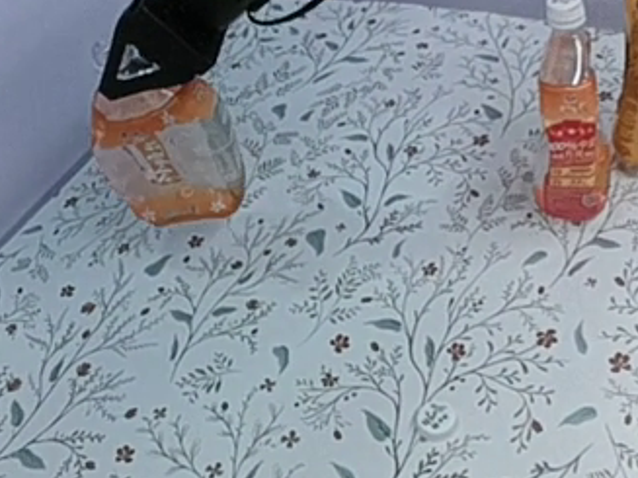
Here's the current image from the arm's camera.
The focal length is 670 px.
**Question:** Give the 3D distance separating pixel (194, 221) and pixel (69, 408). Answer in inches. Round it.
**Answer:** I'd say 9in.

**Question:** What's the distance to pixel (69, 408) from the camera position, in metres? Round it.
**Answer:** Approximately 0.54m.

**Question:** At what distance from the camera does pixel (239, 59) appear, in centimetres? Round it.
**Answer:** Roughly 89cm from the viewpoint.

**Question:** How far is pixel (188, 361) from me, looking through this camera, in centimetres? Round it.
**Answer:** The depth is 56cm.

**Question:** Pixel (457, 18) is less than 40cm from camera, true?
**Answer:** no

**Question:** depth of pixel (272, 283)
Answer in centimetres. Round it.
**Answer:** Approximately 60cm.

